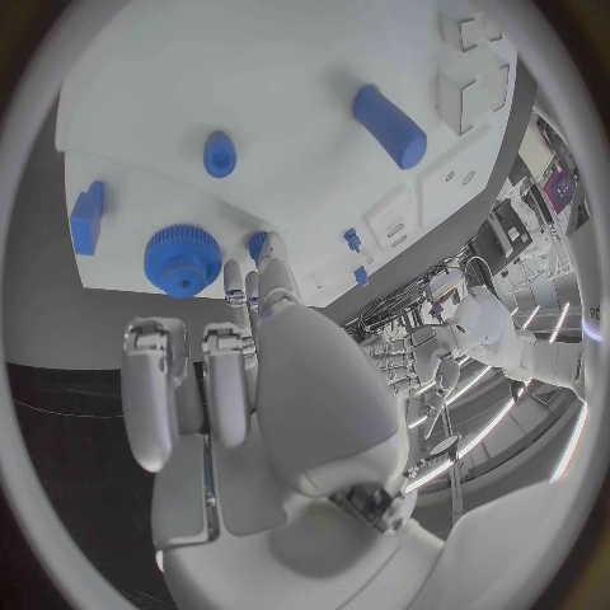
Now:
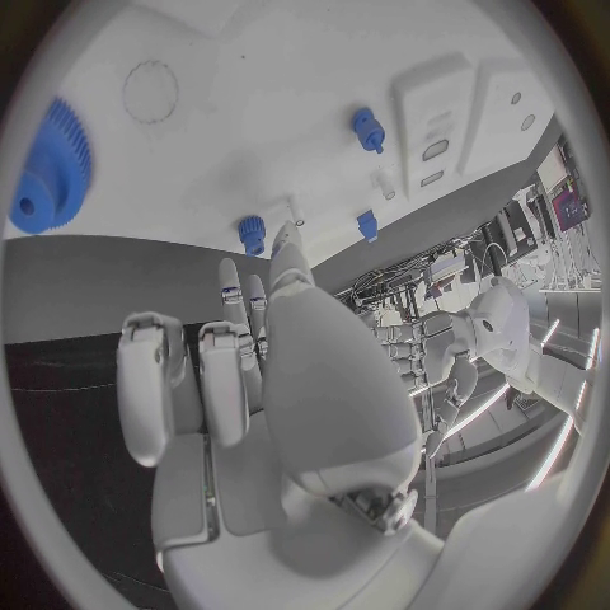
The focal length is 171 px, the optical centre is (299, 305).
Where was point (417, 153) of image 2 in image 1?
[383, 236]
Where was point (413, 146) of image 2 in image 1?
[380, 235]
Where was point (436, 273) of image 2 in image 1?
[435, 291]
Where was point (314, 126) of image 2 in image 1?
[325, 242]
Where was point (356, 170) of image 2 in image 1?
[348, 252]
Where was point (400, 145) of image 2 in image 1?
[373, 234]
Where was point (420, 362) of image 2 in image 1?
[412, 367]
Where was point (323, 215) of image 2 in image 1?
[331, 276]
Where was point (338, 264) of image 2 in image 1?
[344, 301]
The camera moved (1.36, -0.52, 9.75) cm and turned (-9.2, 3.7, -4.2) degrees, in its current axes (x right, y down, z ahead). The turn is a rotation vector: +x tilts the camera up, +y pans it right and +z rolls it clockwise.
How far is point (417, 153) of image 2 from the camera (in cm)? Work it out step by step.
In image 1: (383, 236)
Lens distortion: too large to triangulate
Estimated depth ≈ 8.6 cm
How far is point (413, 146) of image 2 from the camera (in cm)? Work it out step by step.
In image 1: (380, 235)
Lens distortion: too large to triangulate
Estimated depth ≈ 8.0 cm
